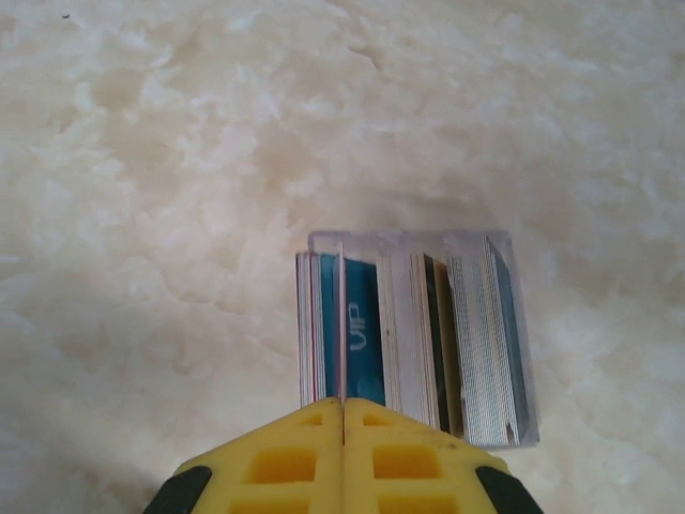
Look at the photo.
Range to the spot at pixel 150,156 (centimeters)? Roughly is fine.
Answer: I'd estimate 28 cm.
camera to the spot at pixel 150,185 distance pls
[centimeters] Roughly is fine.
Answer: The depth is 28 cm.
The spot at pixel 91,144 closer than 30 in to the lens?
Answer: Yes.
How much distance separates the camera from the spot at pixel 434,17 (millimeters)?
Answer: Close to 296 mm.
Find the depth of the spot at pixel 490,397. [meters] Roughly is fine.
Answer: Roughly 0.18 m from the viewpoint.
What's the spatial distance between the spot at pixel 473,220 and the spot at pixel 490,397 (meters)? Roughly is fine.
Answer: About 0.12 m apart.
